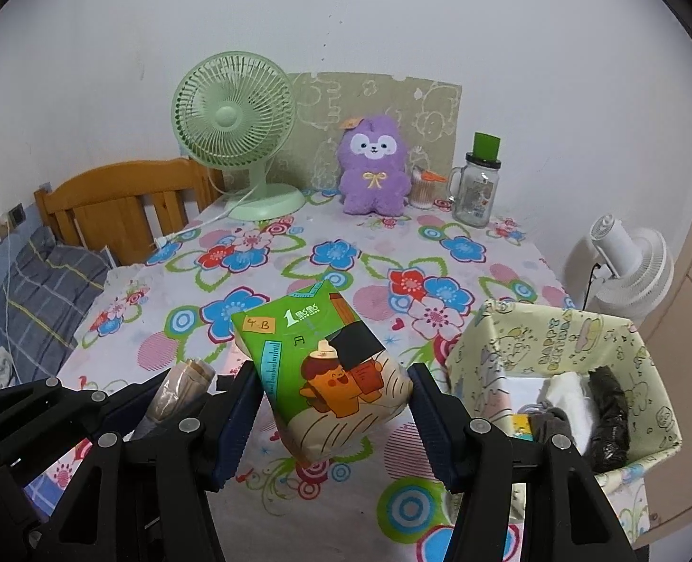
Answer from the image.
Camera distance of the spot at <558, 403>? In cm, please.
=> Depth: 20.5 cm.
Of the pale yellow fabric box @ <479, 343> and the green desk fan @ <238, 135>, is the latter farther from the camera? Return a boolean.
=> True
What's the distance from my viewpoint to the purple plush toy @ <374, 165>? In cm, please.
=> Roughly 52.5 cm.
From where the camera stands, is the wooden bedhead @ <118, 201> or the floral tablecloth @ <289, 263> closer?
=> It looks like the floral tablecloth is nearer.
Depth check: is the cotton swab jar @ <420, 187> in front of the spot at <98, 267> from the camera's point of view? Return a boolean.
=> True
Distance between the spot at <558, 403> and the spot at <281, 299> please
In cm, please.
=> Around 26.5 cm.
